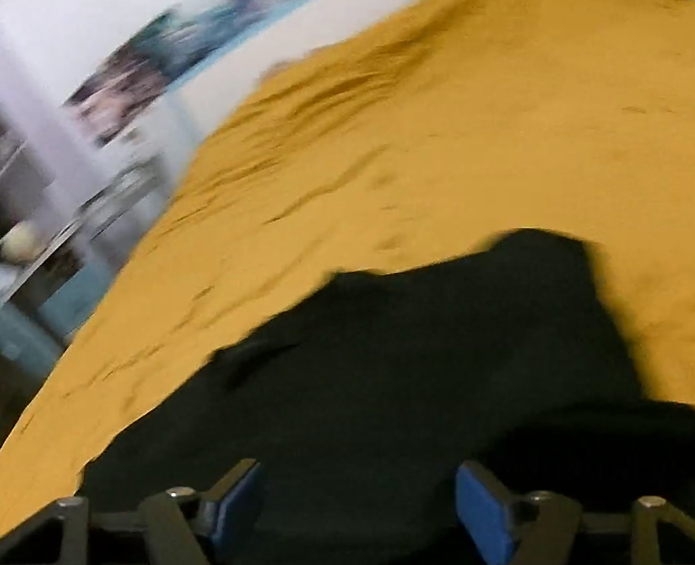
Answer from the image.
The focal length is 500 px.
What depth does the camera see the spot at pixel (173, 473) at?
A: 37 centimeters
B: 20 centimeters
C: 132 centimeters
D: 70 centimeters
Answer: A
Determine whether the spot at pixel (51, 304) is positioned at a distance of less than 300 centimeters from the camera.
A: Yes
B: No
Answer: A
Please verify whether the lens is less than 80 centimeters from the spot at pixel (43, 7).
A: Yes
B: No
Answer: B
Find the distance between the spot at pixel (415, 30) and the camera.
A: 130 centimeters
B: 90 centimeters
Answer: A
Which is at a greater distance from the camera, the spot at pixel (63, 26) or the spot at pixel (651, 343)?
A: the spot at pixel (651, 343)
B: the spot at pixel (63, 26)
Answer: B
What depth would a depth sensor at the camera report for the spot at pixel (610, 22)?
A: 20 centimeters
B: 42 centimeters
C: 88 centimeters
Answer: C
